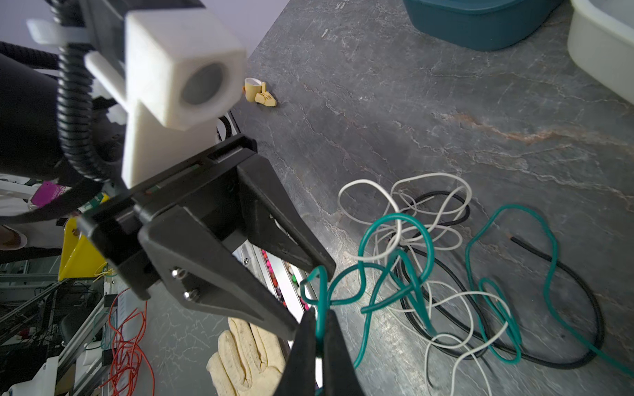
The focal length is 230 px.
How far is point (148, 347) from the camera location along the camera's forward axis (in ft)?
1.500

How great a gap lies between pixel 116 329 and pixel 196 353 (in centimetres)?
30.7

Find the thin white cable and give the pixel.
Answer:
[385, 191]

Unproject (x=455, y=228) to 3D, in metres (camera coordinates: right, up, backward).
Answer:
(0.132, -0.027, -0.221)

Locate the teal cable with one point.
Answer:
(430, 252)

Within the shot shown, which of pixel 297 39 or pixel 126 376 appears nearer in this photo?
pixel 297 39

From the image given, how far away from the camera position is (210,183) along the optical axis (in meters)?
0.129

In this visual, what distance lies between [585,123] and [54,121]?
36.4 centimetres

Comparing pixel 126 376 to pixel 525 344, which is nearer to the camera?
pixel 525 344

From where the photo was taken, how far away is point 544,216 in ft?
0.618

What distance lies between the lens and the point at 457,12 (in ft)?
0.660

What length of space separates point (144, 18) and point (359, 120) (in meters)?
0.272

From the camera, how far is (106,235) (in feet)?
0.363

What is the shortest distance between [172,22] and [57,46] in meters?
0.063

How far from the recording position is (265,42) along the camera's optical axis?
19.36 inches

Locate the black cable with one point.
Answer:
[586,289]

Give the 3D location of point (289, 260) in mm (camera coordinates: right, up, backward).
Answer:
(-18, -38, -156)

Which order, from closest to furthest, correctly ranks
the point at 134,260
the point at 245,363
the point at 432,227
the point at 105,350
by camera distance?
the point at 134,260 → the point at 432,227 → the point at 245,363 → the point at 105,350

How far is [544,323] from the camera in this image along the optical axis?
17.7 centimetres

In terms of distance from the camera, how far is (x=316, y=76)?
37.6cm
